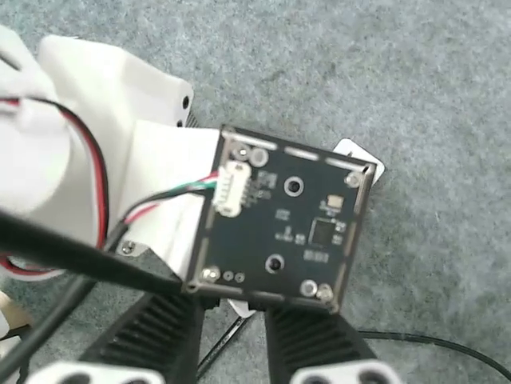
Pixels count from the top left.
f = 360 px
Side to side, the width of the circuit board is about 41 mm.
